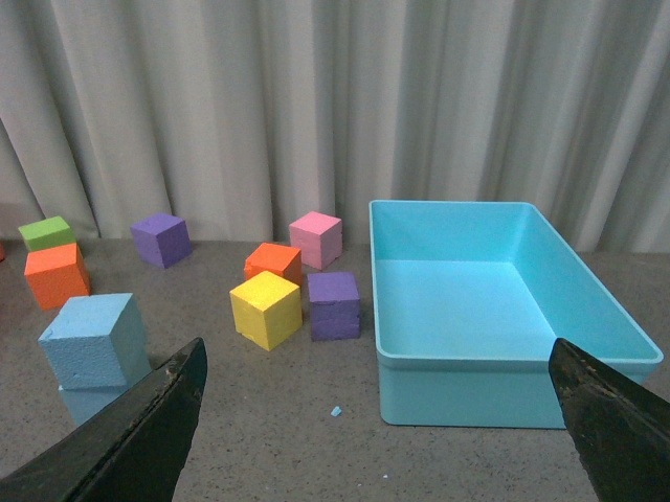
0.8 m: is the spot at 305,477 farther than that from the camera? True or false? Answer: false
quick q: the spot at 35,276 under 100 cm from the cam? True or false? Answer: true
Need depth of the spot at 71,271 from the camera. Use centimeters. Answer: approximately 55.5 cm
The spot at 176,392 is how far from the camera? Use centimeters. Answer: approximately 8.2 cm
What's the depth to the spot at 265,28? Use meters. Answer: approximately 0.591 m
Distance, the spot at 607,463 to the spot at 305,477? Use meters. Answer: approximately 0.325 m
